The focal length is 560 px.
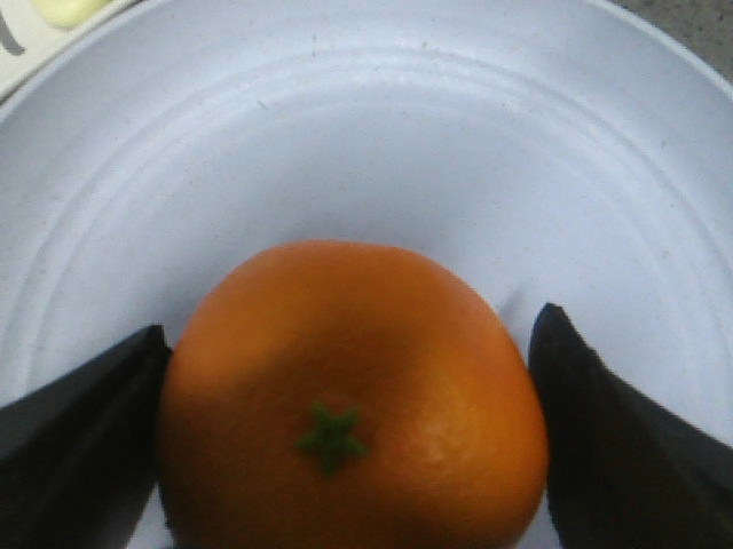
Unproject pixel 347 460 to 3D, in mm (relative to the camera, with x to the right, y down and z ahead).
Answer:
(-3, 29, 77)

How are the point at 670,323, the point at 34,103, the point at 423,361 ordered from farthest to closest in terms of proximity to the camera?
the point at 670,323
the point at 34,103
the point at 423,361

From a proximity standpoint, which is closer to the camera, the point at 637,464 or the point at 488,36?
the point at 637,464

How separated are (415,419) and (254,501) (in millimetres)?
25

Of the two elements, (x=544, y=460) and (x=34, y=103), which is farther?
(x=34, y=103)

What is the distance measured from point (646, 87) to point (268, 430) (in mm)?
135

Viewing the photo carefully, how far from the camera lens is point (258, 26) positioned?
0.501 ft

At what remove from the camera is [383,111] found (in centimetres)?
16.9

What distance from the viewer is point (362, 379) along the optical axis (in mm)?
82

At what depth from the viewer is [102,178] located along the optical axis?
15.0 centimetres

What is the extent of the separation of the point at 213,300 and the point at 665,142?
0.420ft

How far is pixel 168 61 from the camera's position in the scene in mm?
148

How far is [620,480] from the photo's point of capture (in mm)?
81

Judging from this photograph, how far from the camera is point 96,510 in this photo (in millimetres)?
80

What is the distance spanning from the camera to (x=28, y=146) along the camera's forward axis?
0.137 m

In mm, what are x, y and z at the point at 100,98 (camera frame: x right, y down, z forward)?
(-68, -38, 144)

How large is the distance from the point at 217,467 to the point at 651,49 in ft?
0.474

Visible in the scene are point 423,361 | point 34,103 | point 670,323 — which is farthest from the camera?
point 670,323

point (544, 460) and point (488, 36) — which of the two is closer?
point (544, 460)

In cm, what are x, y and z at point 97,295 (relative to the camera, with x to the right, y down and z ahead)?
(-7.2, 1.2, 15.1)

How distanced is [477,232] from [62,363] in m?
0.116

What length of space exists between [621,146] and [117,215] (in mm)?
142

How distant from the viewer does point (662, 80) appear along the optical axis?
15.0 centimetres
